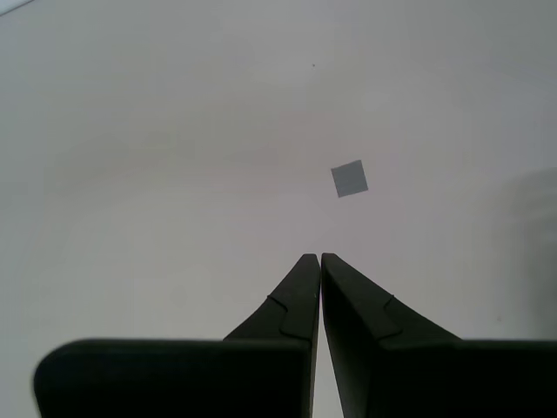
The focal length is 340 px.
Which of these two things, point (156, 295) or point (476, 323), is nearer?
point (476, 323)

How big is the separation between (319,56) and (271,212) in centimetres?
12.7

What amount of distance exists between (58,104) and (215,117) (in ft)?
0.568

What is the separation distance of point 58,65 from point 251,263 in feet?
0.914

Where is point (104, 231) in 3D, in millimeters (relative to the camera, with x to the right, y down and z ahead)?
(-167, 18, 312)

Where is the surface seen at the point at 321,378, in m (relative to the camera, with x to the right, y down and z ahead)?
(0.027, 0.125, 0.255)

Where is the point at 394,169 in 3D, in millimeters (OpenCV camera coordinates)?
(78, -31, 245)

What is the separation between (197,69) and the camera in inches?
11.51

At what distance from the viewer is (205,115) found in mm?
288

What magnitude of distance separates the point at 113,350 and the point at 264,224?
236 millimetres

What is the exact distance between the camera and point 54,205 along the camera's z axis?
32.9 centimetres

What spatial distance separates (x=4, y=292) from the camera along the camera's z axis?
1.113 feet

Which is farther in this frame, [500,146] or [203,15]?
[203,15]

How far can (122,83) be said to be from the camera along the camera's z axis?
313 mm

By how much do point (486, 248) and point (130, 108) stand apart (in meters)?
0.311

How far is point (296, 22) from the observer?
0.885 feet

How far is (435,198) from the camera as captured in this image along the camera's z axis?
0.237 metres

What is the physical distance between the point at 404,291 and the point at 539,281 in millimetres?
83

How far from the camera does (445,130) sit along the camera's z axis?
23.7 cm

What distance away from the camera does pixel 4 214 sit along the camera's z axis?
0.346 m
